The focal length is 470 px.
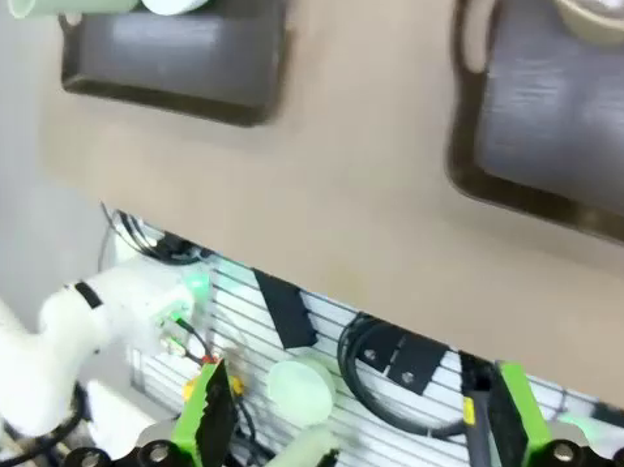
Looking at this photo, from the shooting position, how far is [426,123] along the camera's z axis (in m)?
0.406

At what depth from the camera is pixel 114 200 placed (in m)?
0.655

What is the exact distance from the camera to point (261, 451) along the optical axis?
0.804 m

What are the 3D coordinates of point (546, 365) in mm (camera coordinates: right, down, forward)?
(223, 127, 404)

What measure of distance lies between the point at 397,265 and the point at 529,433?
1.191 feet

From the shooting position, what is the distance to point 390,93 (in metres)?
0.415

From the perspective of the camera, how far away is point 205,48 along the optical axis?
499mm

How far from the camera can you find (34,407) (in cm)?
52.9

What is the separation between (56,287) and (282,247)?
2.607 metres

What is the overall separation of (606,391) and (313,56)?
1.428ft

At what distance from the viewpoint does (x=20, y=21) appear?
2.207 m

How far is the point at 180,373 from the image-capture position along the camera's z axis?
0.902m

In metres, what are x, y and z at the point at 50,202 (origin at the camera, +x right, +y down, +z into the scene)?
(-1.486, -0.175, 2.411)

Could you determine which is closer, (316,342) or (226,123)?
(226,123)

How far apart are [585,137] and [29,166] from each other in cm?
285.0

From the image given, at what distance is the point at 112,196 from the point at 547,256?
1.881ft

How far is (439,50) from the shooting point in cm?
38.2

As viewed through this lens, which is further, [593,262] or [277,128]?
[277,128]

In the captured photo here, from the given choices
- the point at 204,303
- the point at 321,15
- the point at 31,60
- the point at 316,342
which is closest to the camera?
the point at 321,15

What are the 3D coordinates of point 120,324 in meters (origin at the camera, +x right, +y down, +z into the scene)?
(-0.307, 0.143, 0.709)

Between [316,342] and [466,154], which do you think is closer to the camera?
[466,154]

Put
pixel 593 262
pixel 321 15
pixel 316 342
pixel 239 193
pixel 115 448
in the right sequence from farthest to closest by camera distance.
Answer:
pixel 115 448 > pixel 316 342 > pixel 239 193 > pixel 321 15 > pixel 593 262

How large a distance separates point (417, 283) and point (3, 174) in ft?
10.199
